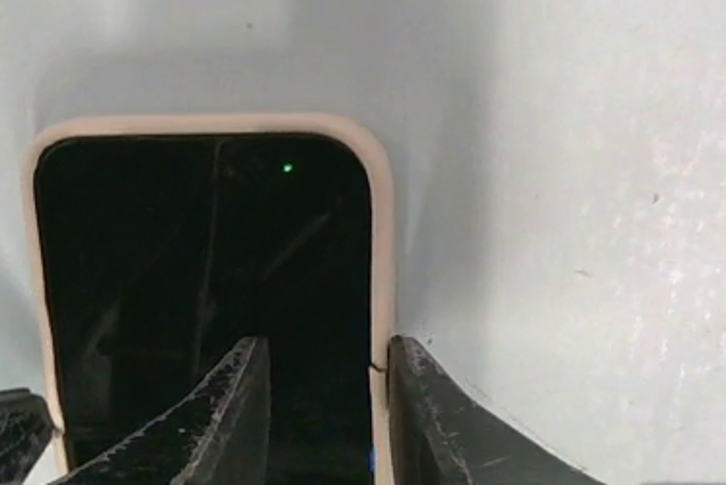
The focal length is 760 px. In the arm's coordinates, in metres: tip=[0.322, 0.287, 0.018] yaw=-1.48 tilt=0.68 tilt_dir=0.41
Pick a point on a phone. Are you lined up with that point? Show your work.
Phone: at (189, 244)
Going straight down, the gripper lands at: (332, 333)
Gap right in the picture ≈ -0.030 m
Gap up in the picture ≈ 0.017 m
Picture right, in the arm's axes = (cos(yaw), sin(yaw)) = (cos(-1.48), sin(-1.48)) = (0.091, -0.996)
Picture up, in the arm's axes = (-sin(yaw), cos(yaw)) = (0.996, 0.091)
Move = gap right × picture right + gap up × picture up = -0.030 × (0.091, -0.996) + 0.017 × (0.996, 0.091) = (0.014, 0.031) m
Goal = tip + move = (0.322, 0.287) + (0.014, 0.031) = (0.336, 0.318) m
Length of the move = √(0.014² + 0.031²) = 0.034 m
Lined up (within 0.02 m)? 0.034 ≥ 0.02, so no
